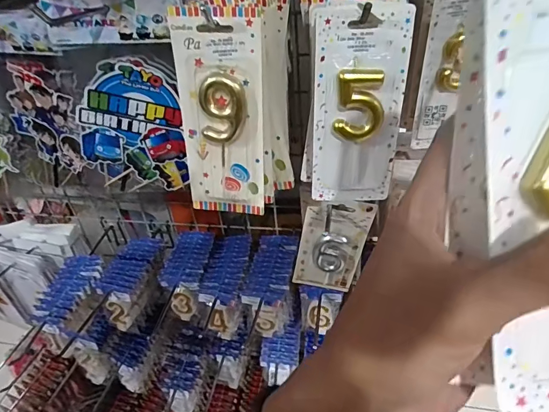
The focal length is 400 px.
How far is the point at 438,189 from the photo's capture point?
167 mm

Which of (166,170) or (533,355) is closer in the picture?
(533,355)

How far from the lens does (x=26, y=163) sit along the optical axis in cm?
49.6

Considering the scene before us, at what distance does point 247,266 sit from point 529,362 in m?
0.517

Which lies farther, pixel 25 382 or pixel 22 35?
pixel 25 382

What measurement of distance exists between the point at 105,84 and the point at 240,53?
0.522 feet

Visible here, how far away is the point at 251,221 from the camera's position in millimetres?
707

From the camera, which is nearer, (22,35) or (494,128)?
(494,128)

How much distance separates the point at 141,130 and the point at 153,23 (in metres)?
0.106

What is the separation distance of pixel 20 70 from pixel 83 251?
449 millimetres

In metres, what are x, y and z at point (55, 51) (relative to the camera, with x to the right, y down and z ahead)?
(-0.203, -0.143, 0.365)

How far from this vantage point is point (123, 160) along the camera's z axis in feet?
1.384

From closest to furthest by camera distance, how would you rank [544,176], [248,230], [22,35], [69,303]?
[544,176] → [22,35] → [69,303] → [248,230]

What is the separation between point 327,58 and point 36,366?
84.1 centimetres

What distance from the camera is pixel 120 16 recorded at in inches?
13.85

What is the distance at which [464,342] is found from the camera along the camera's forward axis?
132 millimetres

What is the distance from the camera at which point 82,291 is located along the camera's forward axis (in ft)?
2.104

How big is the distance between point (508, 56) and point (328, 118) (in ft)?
0.618

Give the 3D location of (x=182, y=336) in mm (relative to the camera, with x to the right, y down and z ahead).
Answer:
(-166, 236, 724)

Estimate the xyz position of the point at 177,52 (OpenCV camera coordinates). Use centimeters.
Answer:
(-7.6, -12.0, 31.1)

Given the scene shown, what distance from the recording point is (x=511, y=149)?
0.462 feet

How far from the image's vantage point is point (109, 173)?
43.7cm

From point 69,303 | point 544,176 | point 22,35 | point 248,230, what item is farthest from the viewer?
point 248,230
